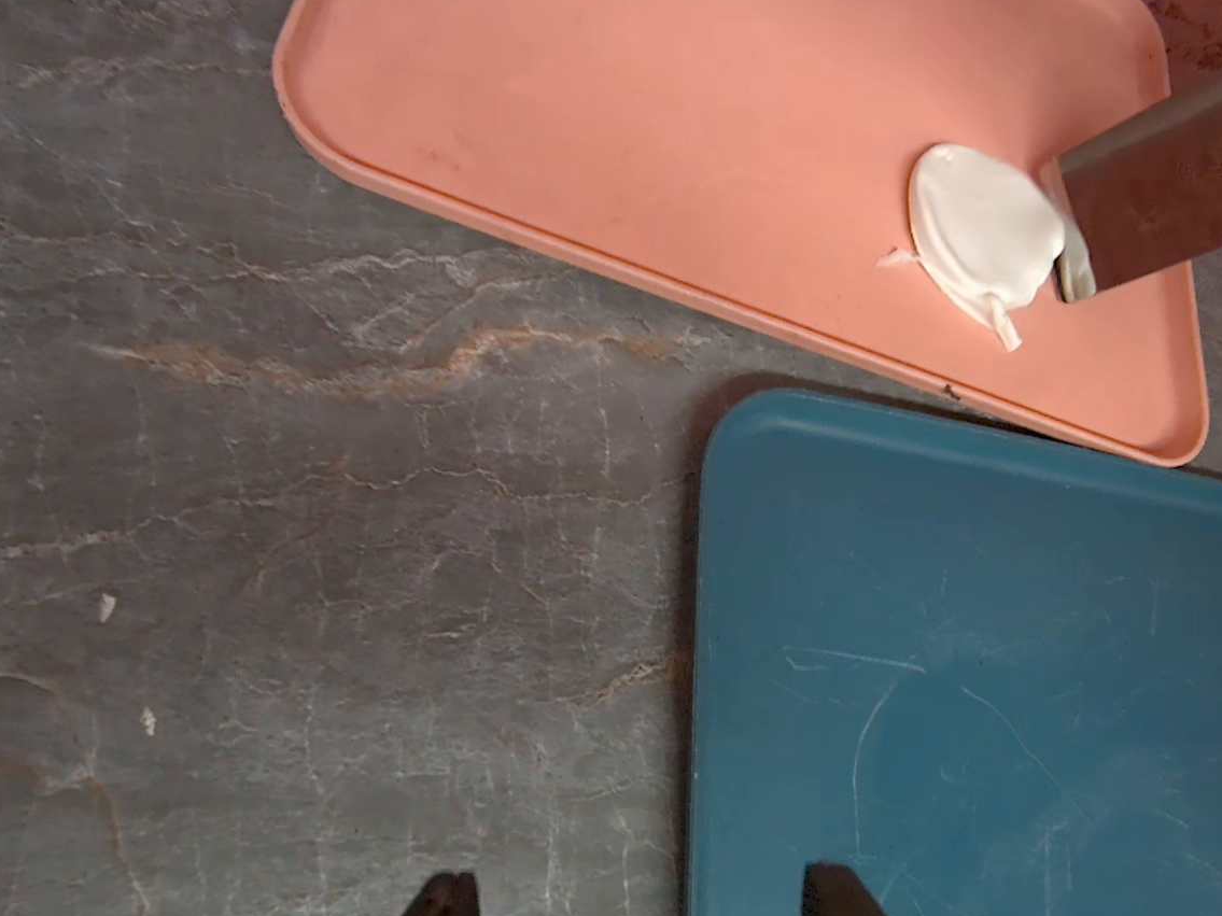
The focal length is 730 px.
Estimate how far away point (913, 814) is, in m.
0.225
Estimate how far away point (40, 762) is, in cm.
16.8
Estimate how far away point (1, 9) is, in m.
0.214
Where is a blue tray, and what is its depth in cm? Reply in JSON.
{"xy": [1017, 639], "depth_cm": 25.7}
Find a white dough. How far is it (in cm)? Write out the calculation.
Position in the image: (982, 217)
Edges: (909, 211), (1048, 275)
Apparent size = √((1048 - 909)² + (275 - 211)²) = 153 px
True size ≈ 6.5 cm
Distance = focal length · true size / apparent size = 730 · 6.5 / 153 = 31.0 cm
